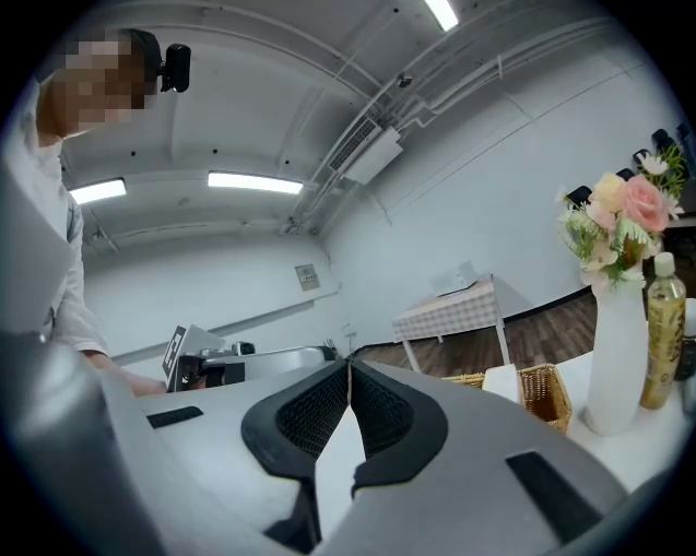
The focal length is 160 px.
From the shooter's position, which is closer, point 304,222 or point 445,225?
point 445,225

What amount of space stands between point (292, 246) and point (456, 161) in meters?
3.174

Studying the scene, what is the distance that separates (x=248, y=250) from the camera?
8.662 feet

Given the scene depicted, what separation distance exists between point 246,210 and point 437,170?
119.24 inches

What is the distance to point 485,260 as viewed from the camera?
5.485 feet

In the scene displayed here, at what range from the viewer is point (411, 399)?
7.4cm

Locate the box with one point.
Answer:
[540, 394]

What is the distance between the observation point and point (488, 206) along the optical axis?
1.533m

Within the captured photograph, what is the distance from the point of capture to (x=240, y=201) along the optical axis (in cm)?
227.0

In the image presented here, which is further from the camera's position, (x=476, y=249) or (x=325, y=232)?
(x=325, y=232)

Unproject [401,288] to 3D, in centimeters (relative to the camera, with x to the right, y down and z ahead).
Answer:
(86.7, 17.7, 258.5)

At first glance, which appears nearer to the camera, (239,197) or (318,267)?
(239,197)

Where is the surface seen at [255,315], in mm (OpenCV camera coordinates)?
(-1466, 585, 2369)

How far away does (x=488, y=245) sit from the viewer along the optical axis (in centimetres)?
161.9

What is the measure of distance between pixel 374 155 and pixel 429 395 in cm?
257.7

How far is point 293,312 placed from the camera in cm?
284.1

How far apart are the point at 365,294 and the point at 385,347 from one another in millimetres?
1086

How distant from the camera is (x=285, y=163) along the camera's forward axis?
2.101 meters
